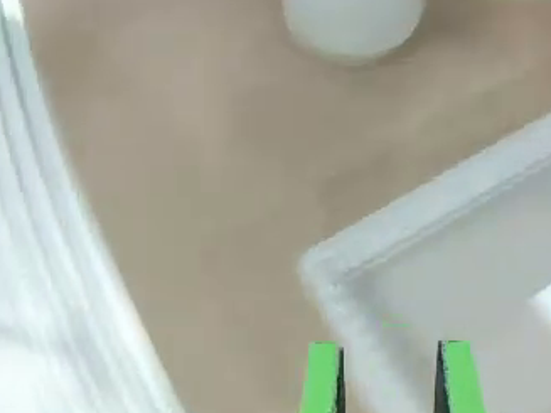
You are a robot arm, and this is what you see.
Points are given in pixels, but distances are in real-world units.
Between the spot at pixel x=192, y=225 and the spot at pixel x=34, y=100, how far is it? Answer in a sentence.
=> I get 329mm.
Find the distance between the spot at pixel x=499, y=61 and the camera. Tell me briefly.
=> Depth: 427mm.
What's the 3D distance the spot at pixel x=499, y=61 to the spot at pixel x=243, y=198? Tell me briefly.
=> Estimated: 215mm.
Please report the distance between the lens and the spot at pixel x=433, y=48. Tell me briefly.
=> Depth: 438mm.
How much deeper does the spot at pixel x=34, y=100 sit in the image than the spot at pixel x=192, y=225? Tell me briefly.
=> 212mm behind.
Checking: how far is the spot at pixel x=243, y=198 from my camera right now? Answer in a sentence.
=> Its depth is about 437mm.
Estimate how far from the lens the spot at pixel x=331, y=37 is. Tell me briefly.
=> 420mm.
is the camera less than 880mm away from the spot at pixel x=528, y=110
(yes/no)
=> Yes.
